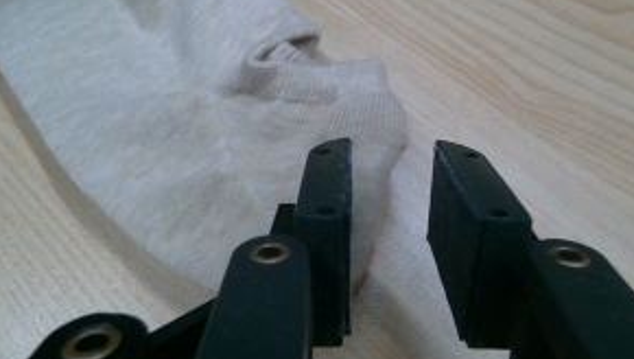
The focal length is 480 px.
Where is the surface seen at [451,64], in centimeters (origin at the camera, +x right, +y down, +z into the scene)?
(4.8, -4.1, 16.6)

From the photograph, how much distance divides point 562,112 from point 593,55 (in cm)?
3.3

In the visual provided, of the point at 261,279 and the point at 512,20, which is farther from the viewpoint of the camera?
the point at 512,20

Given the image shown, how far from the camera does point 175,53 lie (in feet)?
0.504

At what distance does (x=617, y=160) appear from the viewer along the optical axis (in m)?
0.143

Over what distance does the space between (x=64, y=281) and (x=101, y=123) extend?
4.4 centimetres

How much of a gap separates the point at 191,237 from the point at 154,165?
2.5 cm

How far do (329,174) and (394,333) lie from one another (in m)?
0.054

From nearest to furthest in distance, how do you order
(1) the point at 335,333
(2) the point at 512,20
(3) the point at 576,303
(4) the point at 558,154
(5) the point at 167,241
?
1. (3) the point at 576,303
2. (1) the point at 335,333
3. (5) the point at 167,241
4. (4) the point at 558,154
5. (2) the point at 512,20

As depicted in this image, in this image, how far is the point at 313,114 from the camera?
0.131m

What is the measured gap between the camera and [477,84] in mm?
161

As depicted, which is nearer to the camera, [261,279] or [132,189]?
[261,279]

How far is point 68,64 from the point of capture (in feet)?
0.519

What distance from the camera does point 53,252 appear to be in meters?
0.137

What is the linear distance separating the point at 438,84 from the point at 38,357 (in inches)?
5.44

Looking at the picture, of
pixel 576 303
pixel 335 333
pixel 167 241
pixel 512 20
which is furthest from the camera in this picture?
pixel 512 20

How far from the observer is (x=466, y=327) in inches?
3.13

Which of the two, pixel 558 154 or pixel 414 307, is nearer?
pixel 414 307

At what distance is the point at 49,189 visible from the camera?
14.7cm

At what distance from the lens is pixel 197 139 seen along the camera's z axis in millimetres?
130

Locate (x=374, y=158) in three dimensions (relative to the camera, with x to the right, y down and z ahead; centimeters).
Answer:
(1.6, -0.6, 13.0)

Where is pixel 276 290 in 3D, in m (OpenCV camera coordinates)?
(-0.005, 0.015, 0.066)

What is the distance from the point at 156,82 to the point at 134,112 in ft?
0.044
